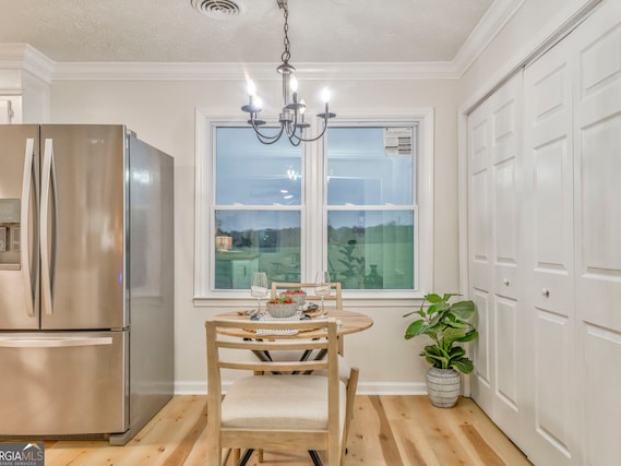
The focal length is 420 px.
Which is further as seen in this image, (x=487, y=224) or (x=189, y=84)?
(x=189, y=84)

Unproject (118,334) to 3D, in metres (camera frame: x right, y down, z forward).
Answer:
(-1.15, 0.61, 2.54)

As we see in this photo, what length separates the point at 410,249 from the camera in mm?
3455

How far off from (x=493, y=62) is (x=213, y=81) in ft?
6.93

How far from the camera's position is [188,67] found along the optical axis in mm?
3368

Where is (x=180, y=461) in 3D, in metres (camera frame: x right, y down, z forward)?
(-0.71, 1.25, 2.32)

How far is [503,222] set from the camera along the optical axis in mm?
2548

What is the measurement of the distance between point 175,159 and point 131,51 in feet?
2.75

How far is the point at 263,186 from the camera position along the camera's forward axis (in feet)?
11.5

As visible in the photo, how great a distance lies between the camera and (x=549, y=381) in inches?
79.2

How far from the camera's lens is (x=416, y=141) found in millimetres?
3459

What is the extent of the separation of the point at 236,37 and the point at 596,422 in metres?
2.97

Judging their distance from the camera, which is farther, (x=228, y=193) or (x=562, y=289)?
(x=228, y=193)

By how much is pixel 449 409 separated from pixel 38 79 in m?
3.96

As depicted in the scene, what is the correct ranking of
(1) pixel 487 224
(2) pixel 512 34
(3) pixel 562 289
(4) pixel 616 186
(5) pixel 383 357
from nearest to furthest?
(4) pixel 616 186 → (3) pixel 562 289 → (2) pixel 512 34 → (1) pixel 487 224 → (5) pixel 383 357

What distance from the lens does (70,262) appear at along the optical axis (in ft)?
8.28

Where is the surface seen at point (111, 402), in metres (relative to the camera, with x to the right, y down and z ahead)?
(-1.18, 1.00, 2.52)

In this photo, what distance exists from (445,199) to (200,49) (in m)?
2.19

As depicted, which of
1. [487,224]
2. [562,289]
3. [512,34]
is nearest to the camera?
[562,289]

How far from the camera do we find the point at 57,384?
2520 mm

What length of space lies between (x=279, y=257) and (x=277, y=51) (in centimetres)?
158

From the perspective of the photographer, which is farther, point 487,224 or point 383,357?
point 383,357

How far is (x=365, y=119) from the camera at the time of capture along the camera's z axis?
11.2 ft
